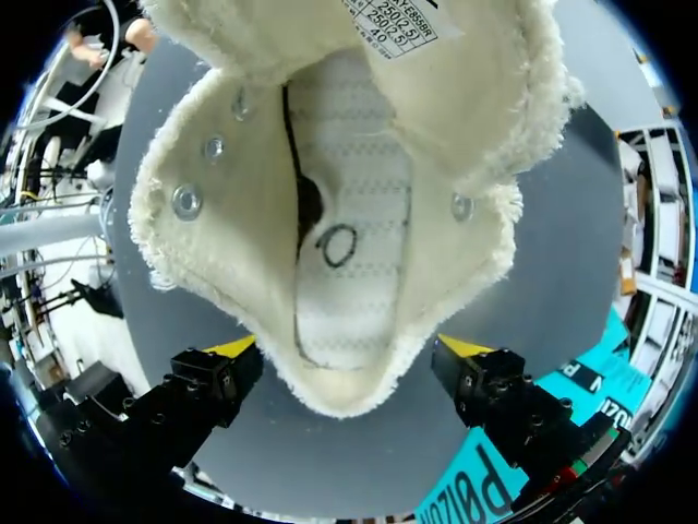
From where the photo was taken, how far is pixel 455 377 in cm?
8.1

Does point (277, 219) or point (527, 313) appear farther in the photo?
point (527, 313)

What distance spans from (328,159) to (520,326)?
208 millimetres

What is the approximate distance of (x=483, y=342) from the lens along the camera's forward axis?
0.525 ft

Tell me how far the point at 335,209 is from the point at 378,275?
47mm

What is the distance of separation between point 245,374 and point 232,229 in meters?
0.064

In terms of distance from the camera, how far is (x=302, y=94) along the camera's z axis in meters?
0.117

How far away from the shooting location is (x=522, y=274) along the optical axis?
15.2 cm

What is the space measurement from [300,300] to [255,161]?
8.6cm

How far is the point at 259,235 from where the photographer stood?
0.292ft

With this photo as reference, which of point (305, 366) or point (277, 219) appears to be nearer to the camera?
point (277, 219)

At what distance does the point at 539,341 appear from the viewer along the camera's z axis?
16.7 cm

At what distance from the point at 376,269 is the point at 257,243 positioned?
2.87 inches

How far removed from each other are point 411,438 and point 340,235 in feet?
0.698

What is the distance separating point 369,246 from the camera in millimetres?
135

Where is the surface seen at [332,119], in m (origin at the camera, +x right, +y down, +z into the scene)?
(-0.011, -0.084, 0.121)

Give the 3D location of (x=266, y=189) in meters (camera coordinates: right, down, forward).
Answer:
(-0.036, -0.030, 0.093)

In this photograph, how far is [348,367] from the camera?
0.145 metres

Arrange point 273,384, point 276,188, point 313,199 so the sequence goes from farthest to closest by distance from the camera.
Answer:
point 273,384 > point 313,199 > point 276,188

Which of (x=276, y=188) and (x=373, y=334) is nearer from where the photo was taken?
(x=276, y=188)

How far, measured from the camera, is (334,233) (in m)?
0.133

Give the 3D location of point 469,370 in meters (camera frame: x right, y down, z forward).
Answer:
(0.044, 0.041, 0.071)

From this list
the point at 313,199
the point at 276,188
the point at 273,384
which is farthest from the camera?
the point at 273,384
